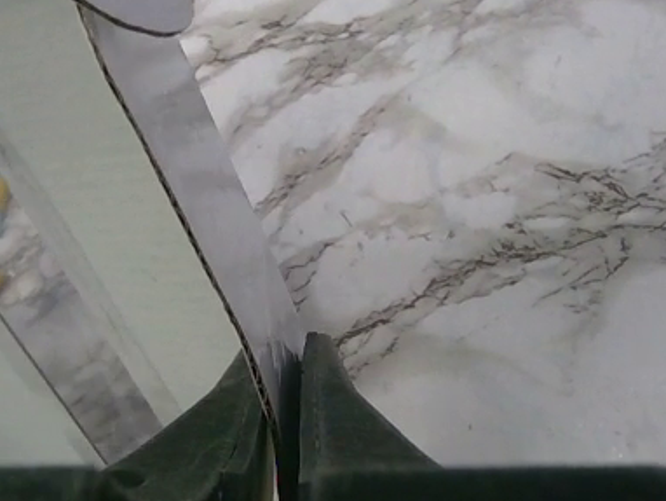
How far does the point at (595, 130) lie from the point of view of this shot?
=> 30.2cm.
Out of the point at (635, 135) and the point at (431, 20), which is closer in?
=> The point at (635, 135).
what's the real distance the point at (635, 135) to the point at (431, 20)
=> 12.5cm.
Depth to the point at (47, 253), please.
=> 44.5cm.
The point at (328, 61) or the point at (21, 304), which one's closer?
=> The point at (328, 61).
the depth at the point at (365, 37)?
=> 37.7cm.
